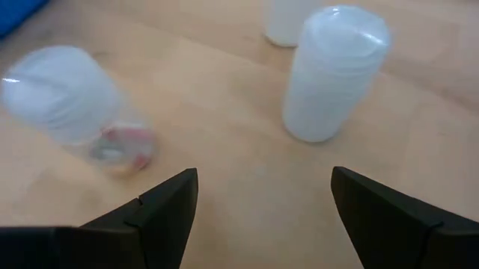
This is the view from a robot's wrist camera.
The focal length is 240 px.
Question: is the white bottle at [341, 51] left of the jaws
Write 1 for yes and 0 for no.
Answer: 0

